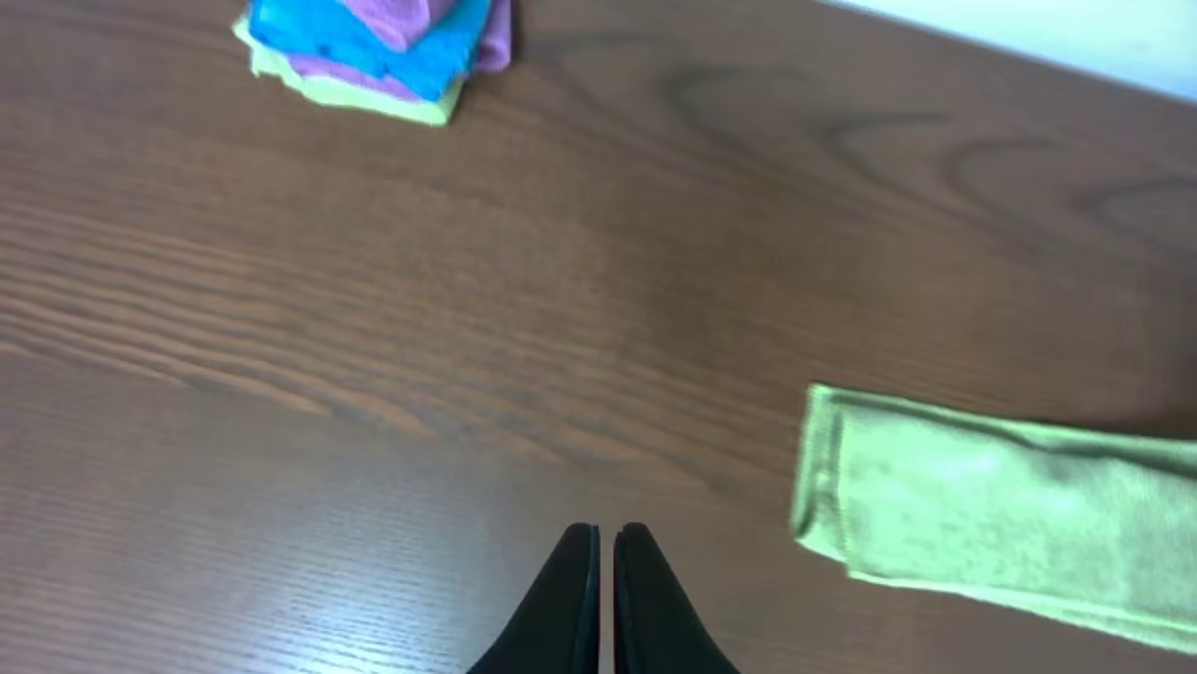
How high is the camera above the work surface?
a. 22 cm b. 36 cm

b.

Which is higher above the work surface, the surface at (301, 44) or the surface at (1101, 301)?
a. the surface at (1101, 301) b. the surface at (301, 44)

b.

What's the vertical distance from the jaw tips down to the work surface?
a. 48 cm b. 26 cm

b.

